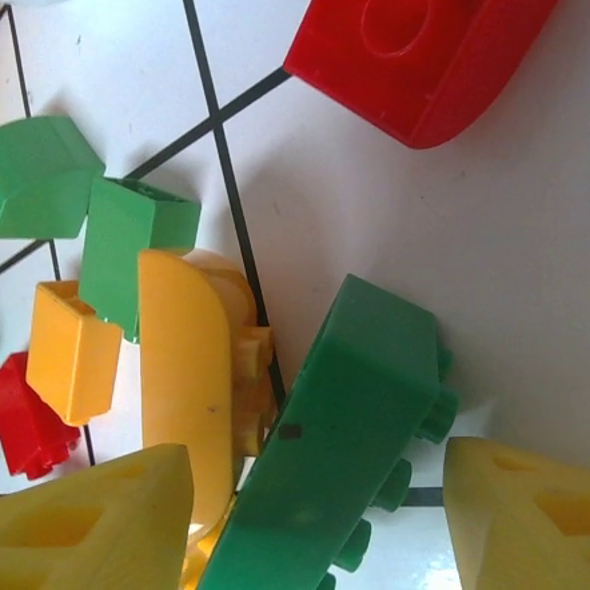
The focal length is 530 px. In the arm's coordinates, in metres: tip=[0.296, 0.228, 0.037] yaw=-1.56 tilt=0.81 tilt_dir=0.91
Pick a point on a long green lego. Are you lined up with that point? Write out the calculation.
Long green lego: at (367, 393)
Spot straight below the gripper: (315, 469)
Offset right in the image ≈ 0.015 m
Offset up in the image ≈ 0.017 m
Image right, in the arm's axes = (cos(yaw), sin(yaw)) = (cos(-1.56), sin(-1.56)) = (0.011, -1.000)
Image up, in the arm's axes = (-sin(yaw), cos(yaw)) = (1.000, 0.011)
Move = offset right × image right + offset up × image up = 0.015 × (0.011, -1.000) + 0.017 × (1.000, 0.011) = (0.017, -0.015) m
Target = tip + move = (0.296, 0.228) + (0.017, -0.015) = (0.313, 0.213) m
Distance to move = √(0.017² + (-0.015)²) = 0.023 m
Lined up (within 0.02 m)? 0.023 ≥ 0.02, so no
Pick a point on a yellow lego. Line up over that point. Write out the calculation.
Yellow lego: at (74, 349)
Spot straight below the gripper: (315, 469)
Offset right in the image ≈ -0.103 m
Offset up in the image ≈ 0.013 m
Image right, in the arm's axes = (cos(yaw), sin(yaw)) = (cos(-1.56), sin(-1.56)) = (0.011, -1.000)
Image up, in the arm's axes = (-sin(yaw), cos(yaw)) = (1.000, 0.011)
Move = offset right × image right + offset up × image up = -0.103 × (0.011, -1.000) + 0.013 × (1.000, 0.011) = (0.012, 0.103) m
Target = tip + move = (0.296, 0.228) + (0.012, 0.103) = (0.308, 0.331) m
Distance to move = √(0.012² + 0.103²) = 0.104 m
Lined up before moving (within 0.02 m)? 0.104 ≥ 0.02, so no
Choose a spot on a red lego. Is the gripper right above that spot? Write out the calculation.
Red lego: at (39, 442)
Spot straight below the gripper: (315, 469)
Offset right in the image ≈ -0.134 m
Offset up in the image ≈ -0.023 m (measured parallel to the ground, though from here the point appears above the landing spot)
Image right, in the arm's axes = (cos(yaw), sin(yaw)) = (cos(-1.56), sin(-1.56)) = (0.011, -1.000)
Image up, in the arm's axes = (-sin(yaw), cos(yaw)) = (1.000, 0.011)
Move = offset right × image right + offset up × image up = -0.134 × (0.011, -1.000) + (-0.023) × (1.000, 0.011) = (-0.024, 0.134) m
Target = tip + move = (0.296, 0.228) + (-0.024, 0.134) = (0.272, 0.362) m
Distance to move = √((-0.024)² + 0.134²) = 0.136 m
Lined up (within 0.02 m)? 0.136 ≥ 0.02, so no
